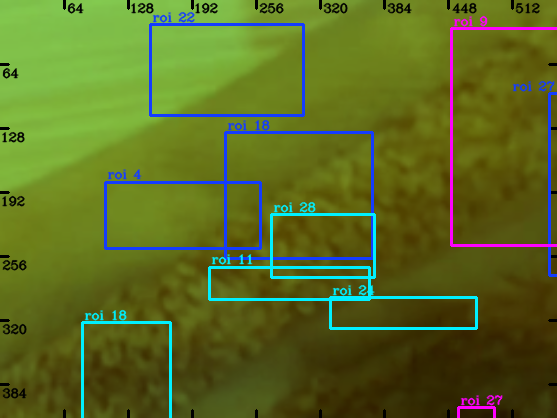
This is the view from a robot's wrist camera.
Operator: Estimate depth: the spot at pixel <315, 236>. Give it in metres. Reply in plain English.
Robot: I'd estimate 0.133 meters.
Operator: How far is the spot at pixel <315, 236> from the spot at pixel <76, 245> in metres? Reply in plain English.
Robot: About 0.035 meters apart.
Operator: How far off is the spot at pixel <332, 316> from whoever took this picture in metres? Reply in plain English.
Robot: Approximately 0.135 meters.
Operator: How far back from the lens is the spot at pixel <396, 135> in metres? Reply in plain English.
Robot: Approximately 0.132 meters.
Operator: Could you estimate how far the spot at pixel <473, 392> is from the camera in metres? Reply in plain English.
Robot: That's 0.132 meters.
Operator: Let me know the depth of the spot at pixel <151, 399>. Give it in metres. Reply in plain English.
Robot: The camera is 0.141 meters from the spot at pixel <151, 399>.
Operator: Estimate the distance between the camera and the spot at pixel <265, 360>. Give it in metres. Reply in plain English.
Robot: Its depth is about 0.138 meters.
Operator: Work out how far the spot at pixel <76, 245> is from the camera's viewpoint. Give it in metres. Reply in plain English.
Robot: Its depth is about 0.141 meters.
